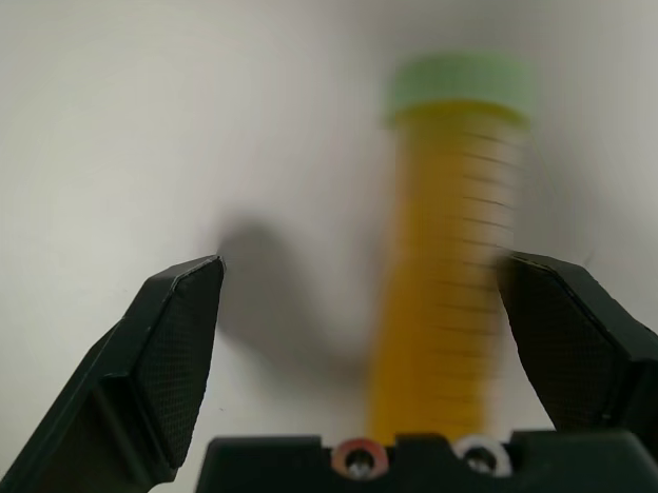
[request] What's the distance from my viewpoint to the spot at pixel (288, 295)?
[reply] 111 millimetres.
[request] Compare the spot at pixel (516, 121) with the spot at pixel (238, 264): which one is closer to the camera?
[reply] The spot at pixel (516, 121).
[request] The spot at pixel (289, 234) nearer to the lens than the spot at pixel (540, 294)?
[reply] Nope.
